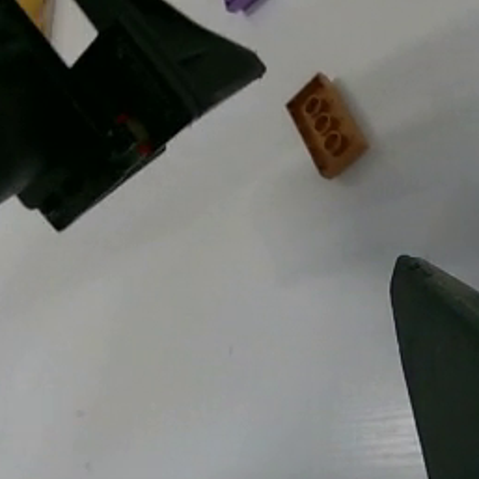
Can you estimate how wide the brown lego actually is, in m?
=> 0.033 metres
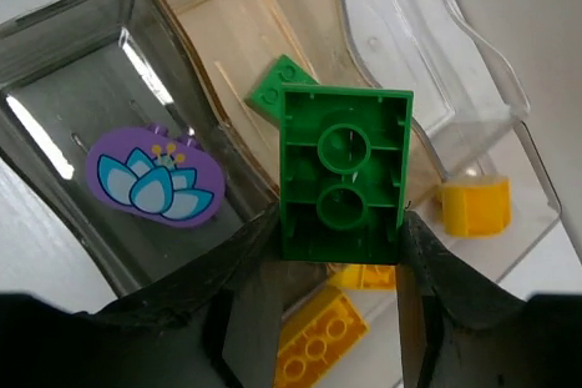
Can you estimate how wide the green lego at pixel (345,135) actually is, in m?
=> 0.033 metres
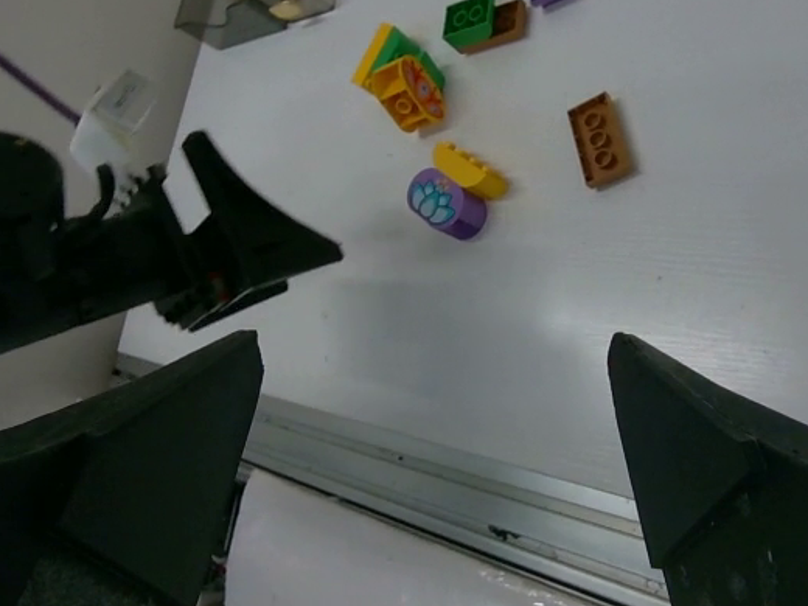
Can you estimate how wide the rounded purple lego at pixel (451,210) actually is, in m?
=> 0.036 metres
